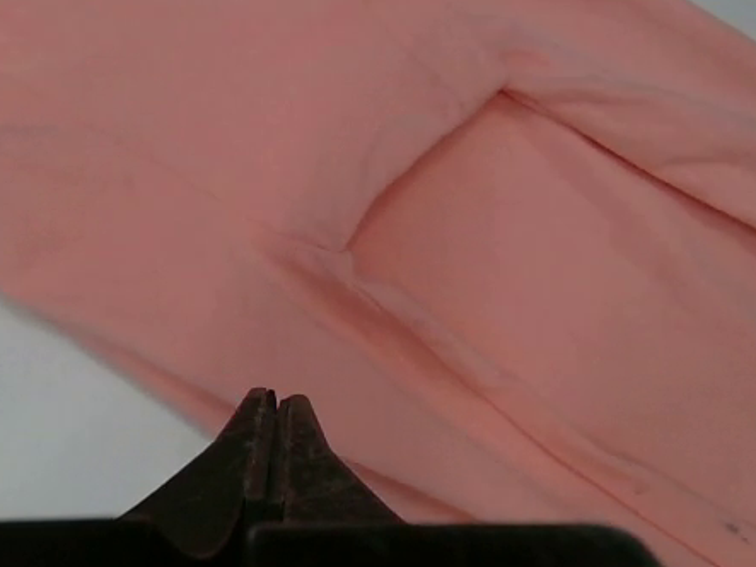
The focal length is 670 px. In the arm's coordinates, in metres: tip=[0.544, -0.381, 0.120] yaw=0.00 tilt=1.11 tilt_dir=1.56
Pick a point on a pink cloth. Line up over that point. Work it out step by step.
Pink cloth: at (424, 169)
Spot straight below the gripper: (287, 429)
Gap right in the image ≈ 0.052 m
Gap up in the image ≈ 0.098 m
Image right, in the arm's axes = (cos(yaw), sin(yaw)) = (cos(0.00), sin(0.00)) = (1.000, 0.000)
Image up, in the arm's axes = (-sin(yaw), cos(yaw)) = (0.000, 1.000)
Move = gap right × image right + gap up × image up = 0.052 × (1.000, 0.000) + 0.098 × (0.000, 1.000) = (0.052, 0.098) m
Goal = tip + move = (0.544, -0.381) + (0.052, 0.098) = (0.596, -0.283) m
Distance to move = √(0.052² + 0.098²) = 0.111 m
Lined up before the move (within 0.02 m)? 0.111 ≥ 0.02, so no
